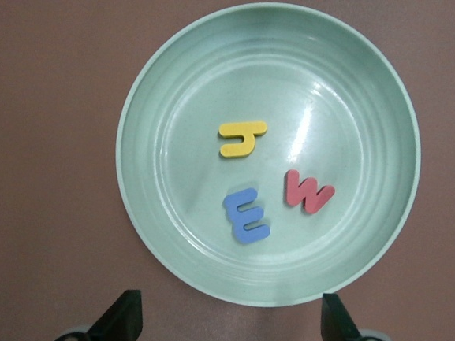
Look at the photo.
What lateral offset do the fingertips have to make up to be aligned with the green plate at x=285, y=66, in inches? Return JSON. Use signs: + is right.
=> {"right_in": 1.4}
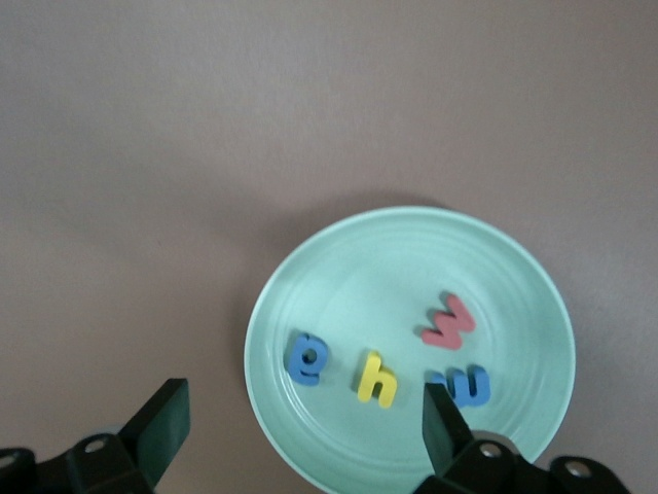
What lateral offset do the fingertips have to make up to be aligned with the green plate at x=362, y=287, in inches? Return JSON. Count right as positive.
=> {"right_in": 1.2}
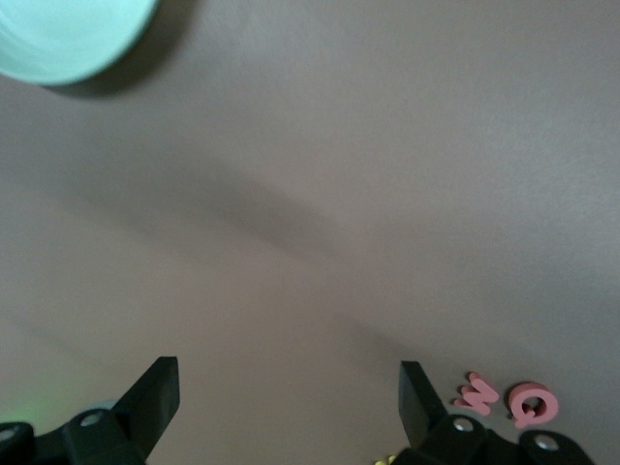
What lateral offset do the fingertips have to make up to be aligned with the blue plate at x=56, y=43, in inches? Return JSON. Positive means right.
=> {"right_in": -6.8}
